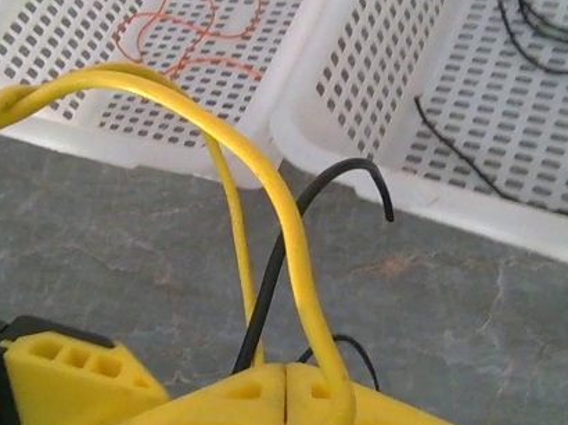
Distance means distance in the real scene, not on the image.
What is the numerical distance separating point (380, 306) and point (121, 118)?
0.880 ft

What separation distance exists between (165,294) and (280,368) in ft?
0.971

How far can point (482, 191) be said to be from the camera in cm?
32.7

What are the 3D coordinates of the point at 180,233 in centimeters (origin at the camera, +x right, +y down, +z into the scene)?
(-7.4, 1.5, 38.9)

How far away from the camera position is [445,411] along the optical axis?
0.290m

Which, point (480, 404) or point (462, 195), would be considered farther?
point (480, 404)

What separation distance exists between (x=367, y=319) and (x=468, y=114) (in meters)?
0.148

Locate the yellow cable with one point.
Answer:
[158, 87]

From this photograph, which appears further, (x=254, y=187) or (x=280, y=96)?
(x=254, y=187)

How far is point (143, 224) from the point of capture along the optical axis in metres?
0.402

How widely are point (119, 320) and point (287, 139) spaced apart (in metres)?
0.192

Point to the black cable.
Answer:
(280, 254)

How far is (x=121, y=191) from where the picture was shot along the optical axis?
422 mm

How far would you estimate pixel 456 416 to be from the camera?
0.946ft

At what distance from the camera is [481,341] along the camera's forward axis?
299 millimetres

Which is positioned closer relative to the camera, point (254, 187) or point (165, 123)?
point (254, 187)

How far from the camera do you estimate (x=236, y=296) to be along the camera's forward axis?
35.5cm

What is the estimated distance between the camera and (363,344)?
0.318m

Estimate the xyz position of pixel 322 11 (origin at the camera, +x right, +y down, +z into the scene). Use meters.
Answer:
(0.021, -0.109, 0.288)
